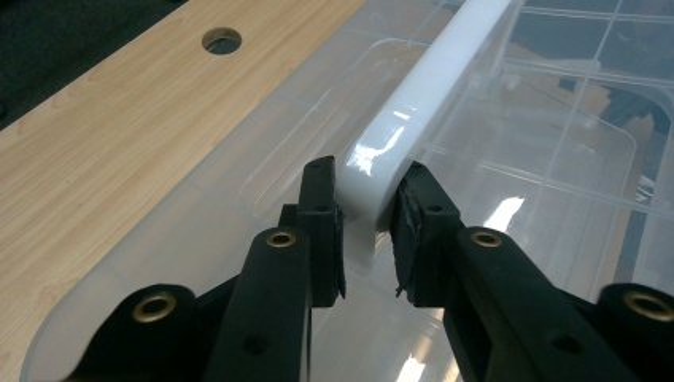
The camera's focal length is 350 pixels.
1. How far off is the spot at (382, 322) from whoever took this picture?
305 millimetres.
2. Estimate the distance from the camera to the spot at (415, 276).
87 millimetres.
3. For the spot at (83, 112) and the spot at (73, 29), which is farther from the camera?
The spot at (73, 29).
4. From where the camera sits, does the spot at (445, 53) lie nearer than the spot at (221, 163)? Answer yes or no.
Yes.
5. What distance separates the spot at (46, 201) from the camera?
326 millimetres.
6. What's the spatial distance between the spot at (73, 29) and the spot at (221, 163)?
1394 millimetres.
7. Checking: how far is the spot at (83, 112) from the spot at (445, 53)?
403 millimetres.
